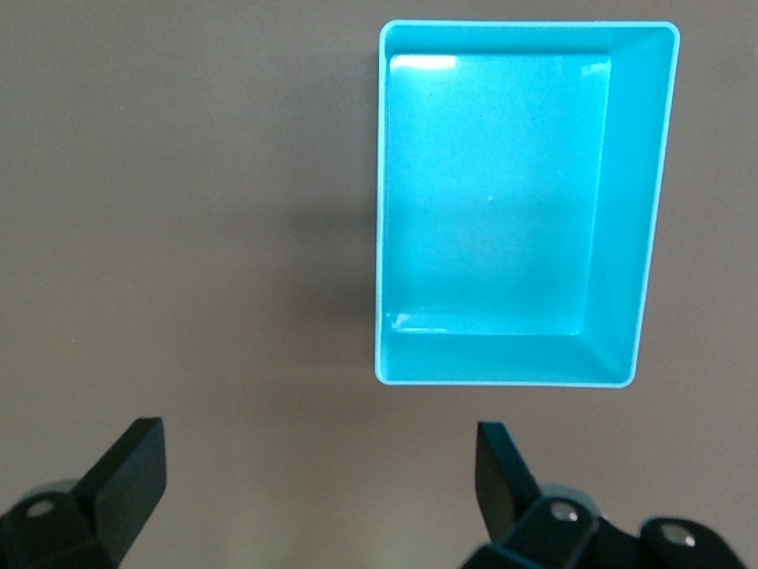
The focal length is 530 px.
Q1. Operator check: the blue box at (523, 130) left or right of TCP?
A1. Right.

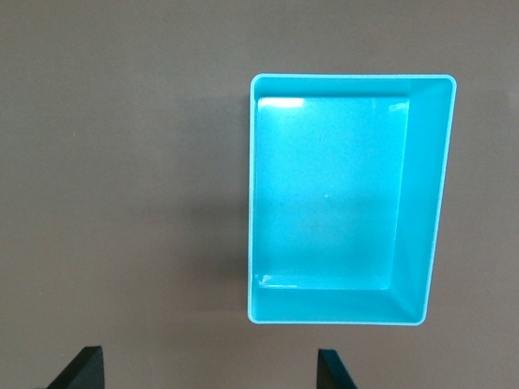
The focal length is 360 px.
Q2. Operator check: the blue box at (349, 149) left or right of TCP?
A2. Right.

